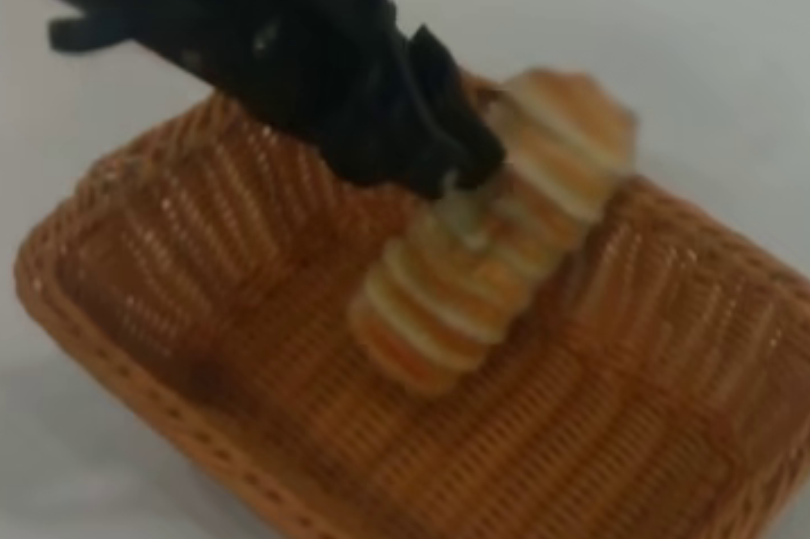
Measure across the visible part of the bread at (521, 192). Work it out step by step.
Physical size ≈ 15.0 cm
Edge pixels: (387, 376), (598, 88)
Size in pixels = sqrt((598 - 387)^2 + (376 - 88)^2) = 357 px
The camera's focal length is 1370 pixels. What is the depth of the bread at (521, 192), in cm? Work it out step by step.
Depth = focal length * physical size / size in pixels = 1370 * 15.0 / 357 = 57.6 cm
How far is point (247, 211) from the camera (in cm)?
60.5
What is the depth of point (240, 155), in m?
0.586
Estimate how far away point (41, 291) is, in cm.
52.4
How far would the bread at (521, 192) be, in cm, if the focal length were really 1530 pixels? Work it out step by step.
Depth = focal length * physical size / size in pixels = 1530 * 15.0 / 357 = 64.3 cm
